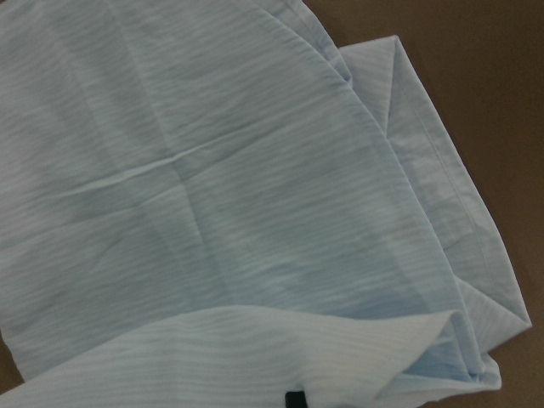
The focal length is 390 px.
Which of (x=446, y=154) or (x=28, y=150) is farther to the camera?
(x=28, y=150)

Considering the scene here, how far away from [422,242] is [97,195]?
9.50 inches

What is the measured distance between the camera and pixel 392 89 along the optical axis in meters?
0.257

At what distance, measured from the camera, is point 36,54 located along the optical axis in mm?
298

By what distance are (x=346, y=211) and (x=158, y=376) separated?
0.156m

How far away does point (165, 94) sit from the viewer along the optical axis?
286 mm

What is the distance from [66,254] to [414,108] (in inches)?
11.12

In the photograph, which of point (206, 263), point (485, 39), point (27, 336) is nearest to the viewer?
point (485, 39)

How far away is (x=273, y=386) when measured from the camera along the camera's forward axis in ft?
0.641

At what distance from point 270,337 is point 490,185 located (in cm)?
17.0

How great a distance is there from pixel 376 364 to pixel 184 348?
11.1cm

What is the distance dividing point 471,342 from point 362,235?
0.101 metres

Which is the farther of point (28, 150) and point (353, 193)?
point (28, 150)

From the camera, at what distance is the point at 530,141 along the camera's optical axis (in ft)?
0.809

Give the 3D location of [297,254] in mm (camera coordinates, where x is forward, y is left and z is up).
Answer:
(278, -17, -37)

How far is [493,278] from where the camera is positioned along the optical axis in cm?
25.9

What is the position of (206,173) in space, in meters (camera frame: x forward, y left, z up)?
(0.284, 0.048, 0.021)

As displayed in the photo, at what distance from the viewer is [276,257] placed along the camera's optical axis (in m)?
0.280

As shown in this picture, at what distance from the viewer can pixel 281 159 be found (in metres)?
0.273

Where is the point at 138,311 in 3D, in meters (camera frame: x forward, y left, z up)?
(0.306, 0.105, -0.085)

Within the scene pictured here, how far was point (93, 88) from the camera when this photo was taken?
295mm

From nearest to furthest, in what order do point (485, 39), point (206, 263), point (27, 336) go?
point (485, 39), point (206, 263), point (27, 336)
